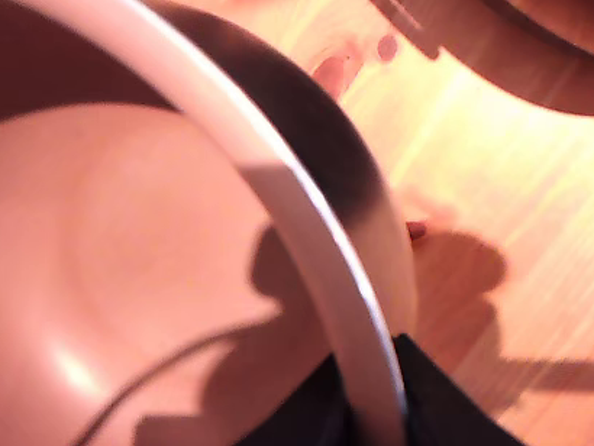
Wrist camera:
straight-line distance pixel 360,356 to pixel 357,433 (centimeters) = 1.4
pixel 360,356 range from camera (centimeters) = 9.7
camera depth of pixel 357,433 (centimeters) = 10.2
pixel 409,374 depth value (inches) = 4.3
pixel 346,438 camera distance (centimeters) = 10.3
